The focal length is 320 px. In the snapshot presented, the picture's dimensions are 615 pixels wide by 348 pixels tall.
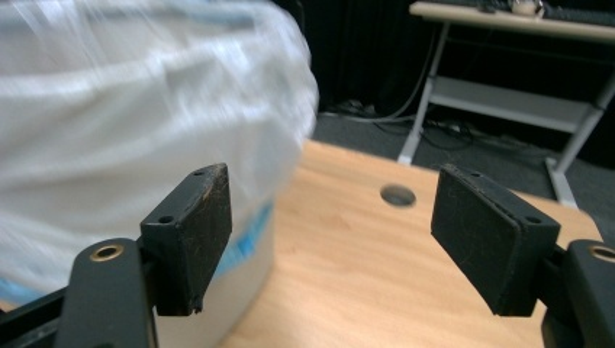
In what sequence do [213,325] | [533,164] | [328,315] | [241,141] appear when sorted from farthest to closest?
[533,164] → [328,315] → [213,325] → [241,141]

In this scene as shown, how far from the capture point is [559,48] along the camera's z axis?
1438 mm

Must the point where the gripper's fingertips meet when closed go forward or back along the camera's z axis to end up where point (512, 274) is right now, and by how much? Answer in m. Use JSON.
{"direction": "back", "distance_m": 0.042}

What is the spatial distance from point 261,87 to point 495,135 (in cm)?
213.1

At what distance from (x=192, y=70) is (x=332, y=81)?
2.06 meters

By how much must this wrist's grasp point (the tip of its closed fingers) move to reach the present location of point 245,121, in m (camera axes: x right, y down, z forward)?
(-0.037, -0.031, 0.032)

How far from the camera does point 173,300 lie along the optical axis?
0.07 metres

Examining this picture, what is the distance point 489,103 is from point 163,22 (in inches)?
67.82

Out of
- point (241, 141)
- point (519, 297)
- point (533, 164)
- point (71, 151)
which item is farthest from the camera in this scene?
point (533, 164)

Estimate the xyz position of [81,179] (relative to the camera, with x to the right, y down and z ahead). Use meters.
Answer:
(-0.091, 0.002, 0.127)

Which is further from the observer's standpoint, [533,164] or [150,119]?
[533,164]

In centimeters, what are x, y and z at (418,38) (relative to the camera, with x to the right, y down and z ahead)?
(61.6, -74.7, 173.3)

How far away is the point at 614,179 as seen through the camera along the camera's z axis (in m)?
1.72

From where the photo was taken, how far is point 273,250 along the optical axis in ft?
1.08

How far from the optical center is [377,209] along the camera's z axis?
41.7 centimetres

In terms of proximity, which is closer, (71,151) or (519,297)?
(519,297)

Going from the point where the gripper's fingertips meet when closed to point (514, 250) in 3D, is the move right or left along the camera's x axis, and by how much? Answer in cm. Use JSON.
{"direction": "right", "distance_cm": 3.6}

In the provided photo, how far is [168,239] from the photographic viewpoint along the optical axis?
6.6 centimetres

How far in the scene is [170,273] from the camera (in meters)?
0.07

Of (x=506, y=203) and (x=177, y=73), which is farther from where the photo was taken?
(x=177, y=73)

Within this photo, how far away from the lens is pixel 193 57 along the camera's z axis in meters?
0.13

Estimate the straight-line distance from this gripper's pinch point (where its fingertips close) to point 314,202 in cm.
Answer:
31.3

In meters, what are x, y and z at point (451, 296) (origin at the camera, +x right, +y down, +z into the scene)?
(0.146, 0.124, 0.315)

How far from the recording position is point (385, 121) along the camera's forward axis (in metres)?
2.10

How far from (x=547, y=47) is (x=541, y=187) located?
2.248 feet

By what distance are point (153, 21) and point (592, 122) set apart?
1.90 metres

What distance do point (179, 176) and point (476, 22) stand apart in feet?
4.50
